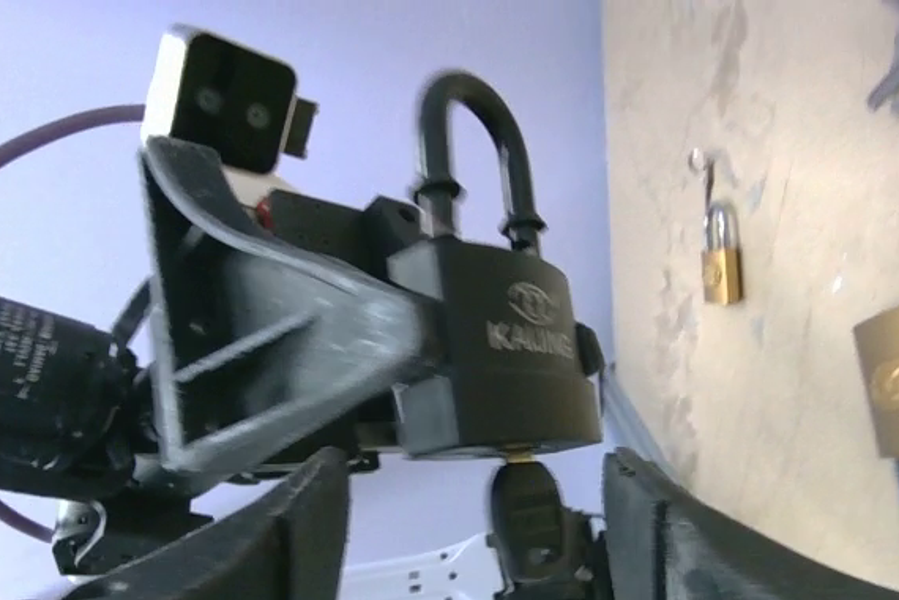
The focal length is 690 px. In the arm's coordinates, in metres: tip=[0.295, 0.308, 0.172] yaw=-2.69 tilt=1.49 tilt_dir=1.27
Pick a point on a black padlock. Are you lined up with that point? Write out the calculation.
Black padlock: at (507, 401)
Going straight down, the gripper lands at: (502, 456)
Error right in the image ~ -0.012 m
Error up in the image ~ -0.002 m
Image right, in the arm's axes = (cos(yaw), sin(yaw)) = (cos(-2.69), sin(-2.69)) = (-0.900, -0.436)
Image up, in the arm's axes = (-sin(yaw), cos(yaw)) = (0.436, -0.900)
Move = error right * image right + error up * image up = -0.012 * (-0.900, -0.436) + (-0.002) * (0.436, -0.900) = (0.010, 0.007) m
New position = tip + move = (0.295, 0.308) + (0.010, 0.007) = (0.305, 0.315) m
Length of the move = sqrt(0.010**2 + 0.007**2) = 0.012 m
Lined up (within 0.02 m)? 0.012 < 0.02, so yes
